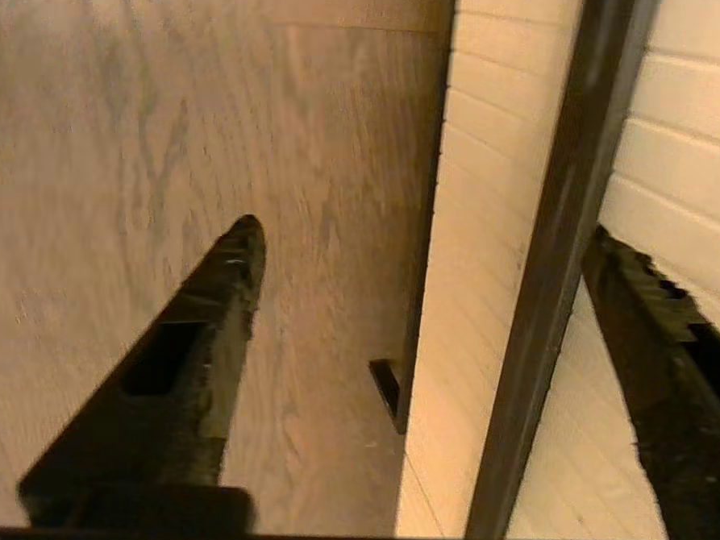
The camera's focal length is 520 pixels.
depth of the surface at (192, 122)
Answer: Approximately 399 millimetres.
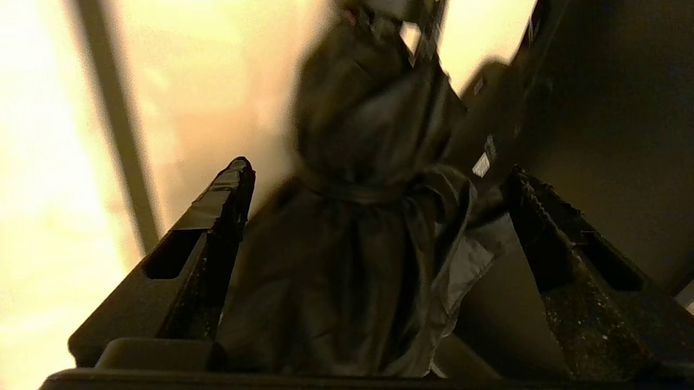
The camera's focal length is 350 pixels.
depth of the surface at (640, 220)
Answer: Approximately 318 millimetres.
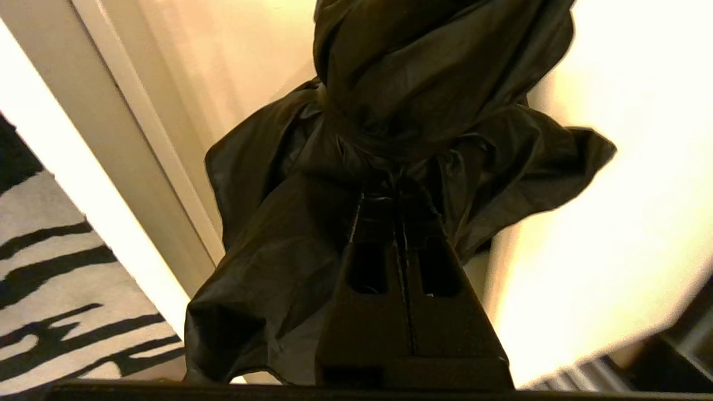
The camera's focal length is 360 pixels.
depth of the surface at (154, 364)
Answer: Approximately 696 millimetres.
